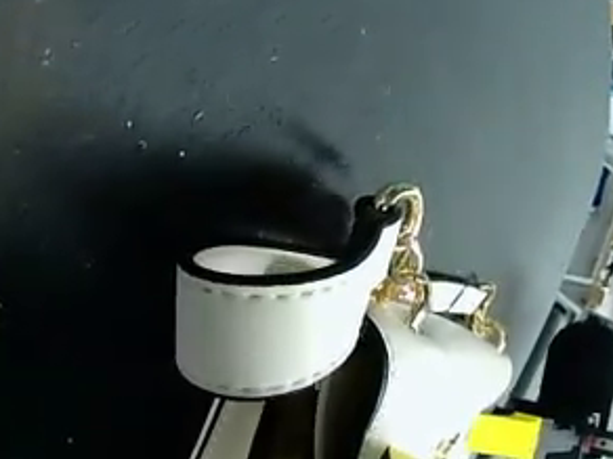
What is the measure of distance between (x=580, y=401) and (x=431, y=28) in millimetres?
286

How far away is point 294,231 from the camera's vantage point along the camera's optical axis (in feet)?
0.367

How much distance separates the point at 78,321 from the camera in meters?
0.073

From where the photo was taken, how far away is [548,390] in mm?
292

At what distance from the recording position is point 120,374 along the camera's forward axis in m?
0.084

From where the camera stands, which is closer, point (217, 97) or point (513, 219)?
point (217, 97)

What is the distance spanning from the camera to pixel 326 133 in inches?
4.28

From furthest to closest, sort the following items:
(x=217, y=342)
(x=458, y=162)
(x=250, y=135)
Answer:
(x=458, y=162), (x=250, y=135), (x=217, y=342)

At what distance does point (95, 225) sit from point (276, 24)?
0.053 m

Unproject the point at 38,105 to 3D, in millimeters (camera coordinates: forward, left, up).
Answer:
(58, 41, 20)

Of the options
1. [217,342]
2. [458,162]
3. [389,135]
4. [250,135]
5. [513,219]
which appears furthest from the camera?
[513,219]

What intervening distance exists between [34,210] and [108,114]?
2.0 centimetres

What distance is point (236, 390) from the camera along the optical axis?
72 mm

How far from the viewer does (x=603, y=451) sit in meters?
0.217

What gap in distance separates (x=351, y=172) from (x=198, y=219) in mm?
49

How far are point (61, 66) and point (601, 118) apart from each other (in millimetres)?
593

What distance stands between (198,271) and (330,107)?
0.182 ft

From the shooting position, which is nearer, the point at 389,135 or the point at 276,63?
the point at 276,63

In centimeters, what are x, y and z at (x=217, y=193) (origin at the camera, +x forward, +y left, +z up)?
(9.0, 1.8, 0.8)

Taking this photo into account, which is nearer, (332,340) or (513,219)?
(332,340)

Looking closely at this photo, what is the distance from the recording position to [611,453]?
0.691 ft

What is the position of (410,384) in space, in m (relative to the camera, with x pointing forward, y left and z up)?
(0.110, -0.027, -0.041)

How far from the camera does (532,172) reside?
0.863 ft
